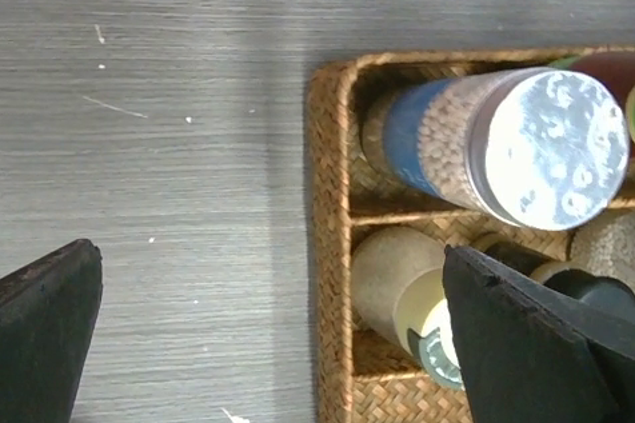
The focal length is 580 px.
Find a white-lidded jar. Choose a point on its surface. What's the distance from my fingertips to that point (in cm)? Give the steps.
Where the fingertips would meet: at (270, 250), depth ≈ 14.9 cm
White-lidded jar: at (506, 140), depth ≈ 19.7 cm
Forward = object depth - fingertip depth = 19.7 - 14.9 = 4.8 cm
Right of the fingertips ≈ 8.0 cm
Down from the fingertips ≈ -3.2 cm
Distance = sqrt(forward^2 + right^2 + down^2) = sqrt(4.8^2 + 8.0^2 + (-3.2)^2) = 9.9 cm
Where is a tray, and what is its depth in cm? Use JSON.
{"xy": [395, 420], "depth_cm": 37.1}
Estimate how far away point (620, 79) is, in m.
0.24
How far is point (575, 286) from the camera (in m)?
0.27
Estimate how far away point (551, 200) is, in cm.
20.2
